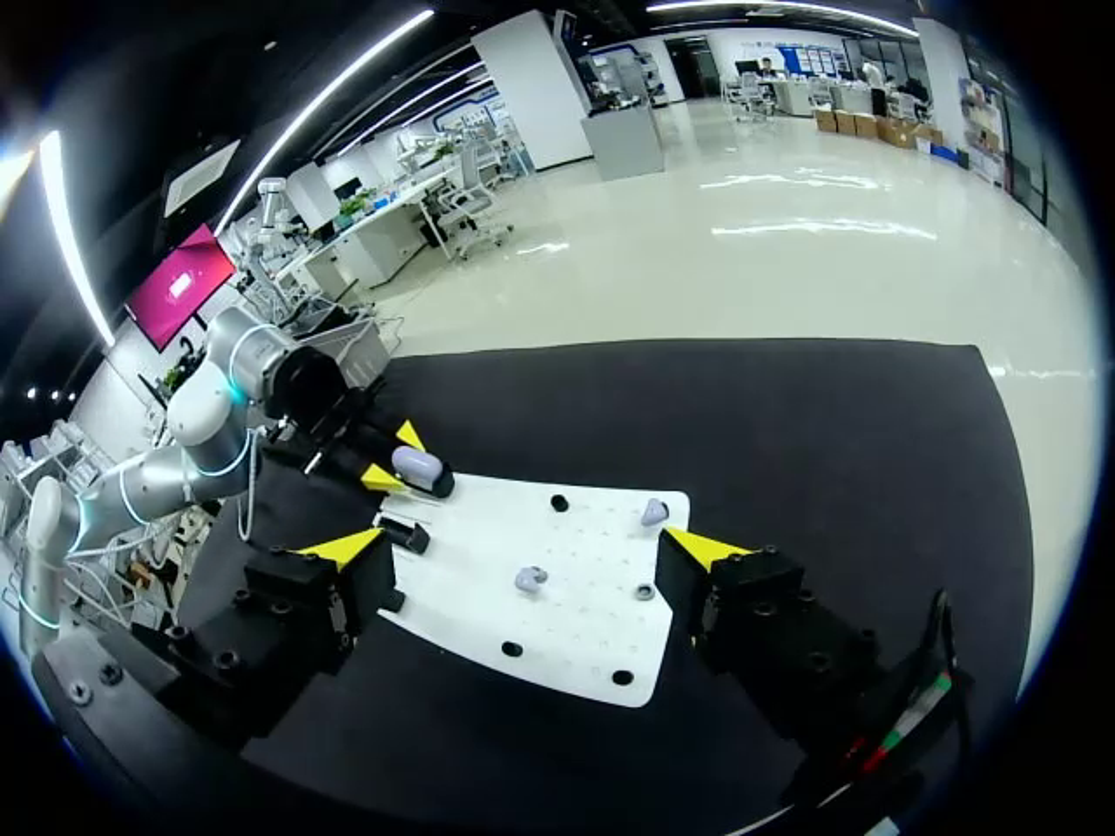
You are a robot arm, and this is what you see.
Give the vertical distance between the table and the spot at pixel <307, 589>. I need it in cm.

21.1 cm

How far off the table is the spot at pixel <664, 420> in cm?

0.0 cm

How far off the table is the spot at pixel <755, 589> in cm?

17.2 cm

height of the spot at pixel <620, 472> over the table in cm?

0.0 cm

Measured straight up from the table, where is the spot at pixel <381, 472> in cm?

4.6 cm

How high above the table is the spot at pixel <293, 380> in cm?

16.0 cm

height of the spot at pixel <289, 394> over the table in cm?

15.3 cm

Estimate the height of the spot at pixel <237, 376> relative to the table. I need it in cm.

18.7 cm

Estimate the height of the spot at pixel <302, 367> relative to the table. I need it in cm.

16.3 cm

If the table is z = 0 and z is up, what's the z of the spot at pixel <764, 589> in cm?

17.0 cm

